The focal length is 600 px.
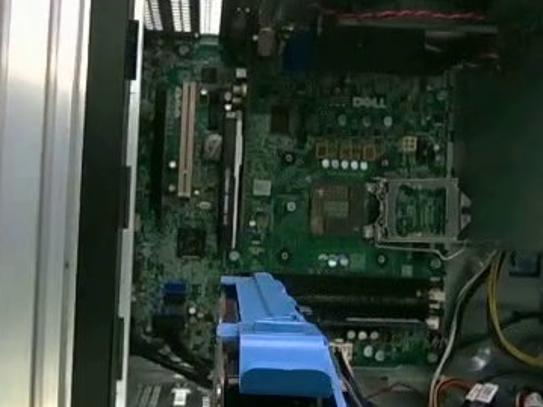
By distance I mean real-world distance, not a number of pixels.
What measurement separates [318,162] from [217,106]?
8.9 cm

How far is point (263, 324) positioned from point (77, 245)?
0.589ft

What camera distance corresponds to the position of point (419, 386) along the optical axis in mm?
474

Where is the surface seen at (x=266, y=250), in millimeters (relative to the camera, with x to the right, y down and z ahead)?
(-4, 36, 459)

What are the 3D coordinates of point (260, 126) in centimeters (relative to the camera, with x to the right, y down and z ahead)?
(-0.9, -5.9, 46.3)

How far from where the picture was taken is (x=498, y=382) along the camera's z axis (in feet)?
1.57

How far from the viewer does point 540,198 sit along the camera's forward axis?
0.36 meters

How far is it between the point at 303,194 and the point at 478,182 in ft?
0.41

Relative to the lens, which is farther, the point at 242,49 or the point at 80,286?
the point at 242,49

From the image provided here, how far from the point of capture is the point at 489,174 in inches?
16.74

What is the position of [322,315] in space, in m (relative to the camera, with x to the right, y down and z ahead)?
(0.038, 0.084, 0.453)

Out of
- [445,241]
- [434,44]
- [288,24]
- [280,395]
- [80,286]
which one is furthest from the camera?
[445,241]

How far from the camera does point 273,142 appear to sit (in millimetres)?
463

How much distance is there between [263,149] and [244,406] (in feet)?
1.16

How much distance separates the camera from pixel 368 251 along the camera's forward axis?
18.43 inches

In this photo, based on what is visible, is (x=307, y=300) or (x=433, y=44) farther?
(x=307, y=300)

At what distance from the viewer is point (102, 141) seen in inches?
11.60

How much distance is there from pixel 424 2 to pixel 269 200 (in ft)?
0.62

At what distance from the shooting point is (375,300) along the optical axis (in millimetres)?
460

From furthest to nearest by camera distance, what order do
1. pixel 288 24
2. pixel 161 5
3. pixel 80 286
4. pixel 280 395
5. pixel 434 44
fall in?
pixel 288 24 > pixel 161 5 > pixel 434 44 > pixel 80 286 > pixel 280 395

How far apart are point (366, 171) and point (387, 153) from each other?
0.02 m

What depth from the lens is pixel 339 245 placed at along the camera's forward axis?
46.6 centimetres

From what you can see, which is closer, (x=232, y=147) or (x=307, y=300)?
(x=232, y=147)
